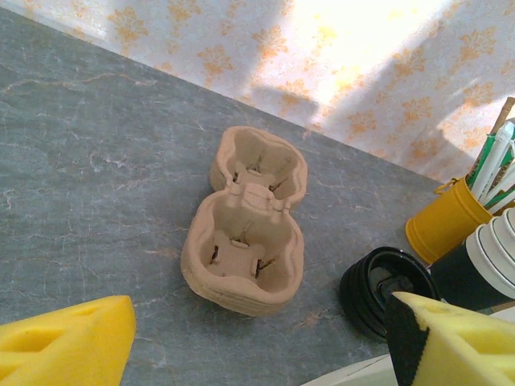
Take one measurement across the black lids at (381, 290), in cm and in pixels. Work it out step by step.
Physical span ≈ 10.0 cm
Edges: (347, 318), (418, 262)
Apparent span = √((418 − 347)² + (318 − 262)²) = 90 px
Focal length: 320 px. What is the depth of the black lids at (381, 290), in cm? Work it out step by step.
Depth = focal length × physical span / apparent span = 320 × 10.0 / 90 = 35.6 cm
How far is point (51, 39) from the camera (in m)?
0.454
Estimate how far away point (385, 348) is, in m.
0.346
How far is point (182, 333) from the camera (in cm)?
27.7
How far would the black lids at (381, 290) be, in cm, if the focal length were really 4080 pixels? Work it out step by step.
Depth = focal length × physical span / apparent span = 4080 × 10.0 / 90 = 453.3 cm
